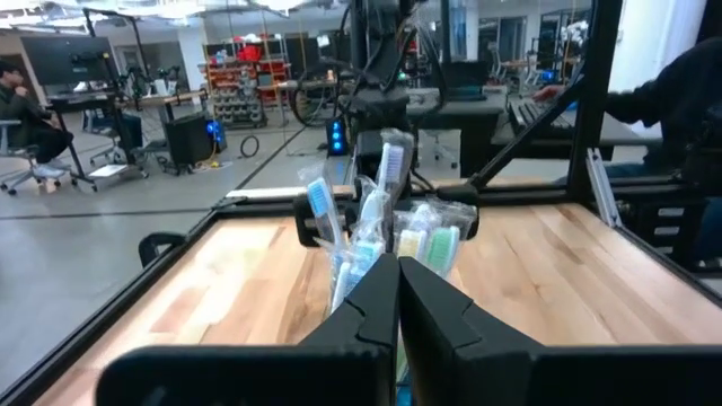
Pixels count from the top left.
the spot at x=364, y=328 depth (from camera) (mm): 63
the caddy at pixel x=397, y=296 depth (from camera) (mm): 81
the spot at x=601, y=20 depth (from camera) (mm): 613
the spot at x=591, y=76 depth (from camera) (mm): 644
